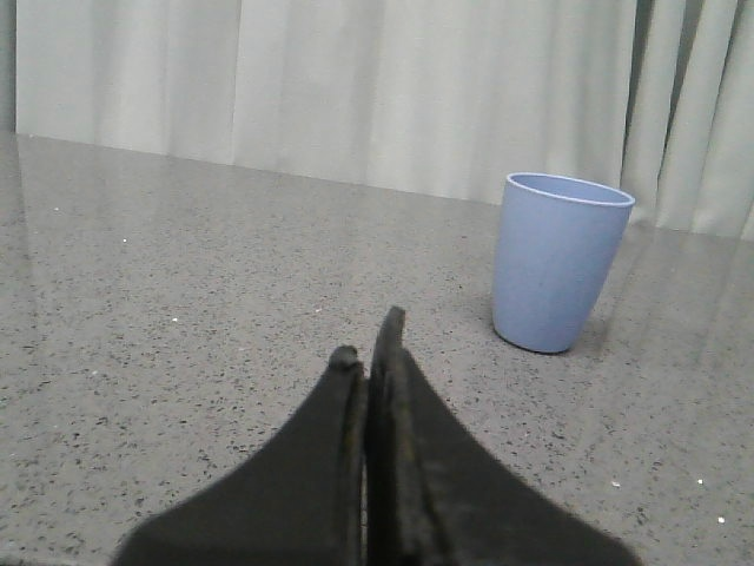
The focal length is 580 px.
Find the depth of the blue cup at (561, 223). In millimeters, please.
336 millimeters.

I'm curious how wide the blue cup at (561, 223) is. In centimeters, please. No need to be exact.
7 centimeters.

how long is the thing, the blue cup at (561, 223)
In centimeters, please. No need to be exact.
12 centimeters.

